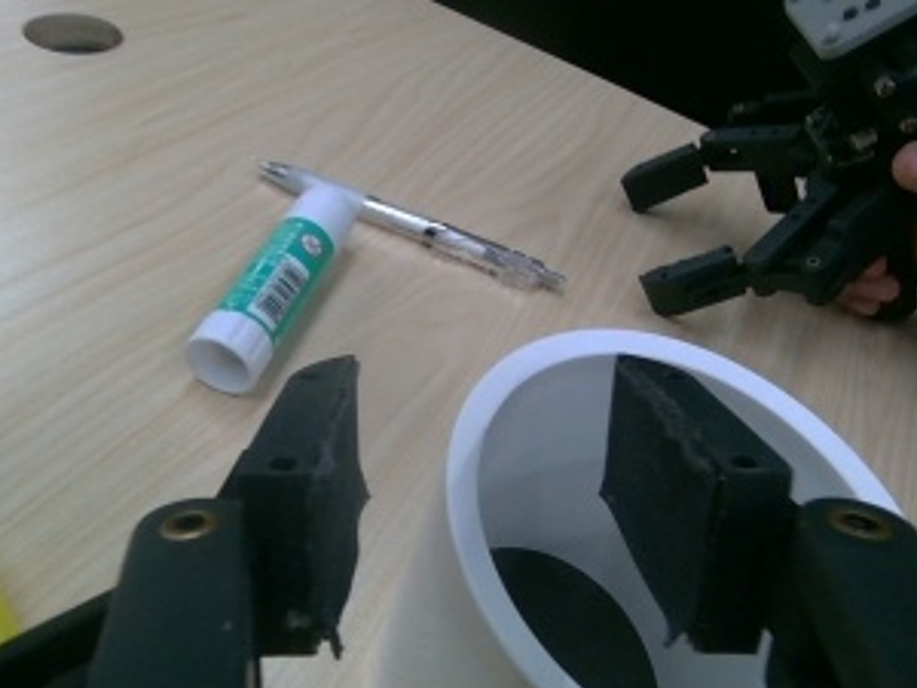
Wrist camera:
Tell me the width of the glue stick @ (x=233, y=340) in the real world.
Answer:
2.3 centimeters
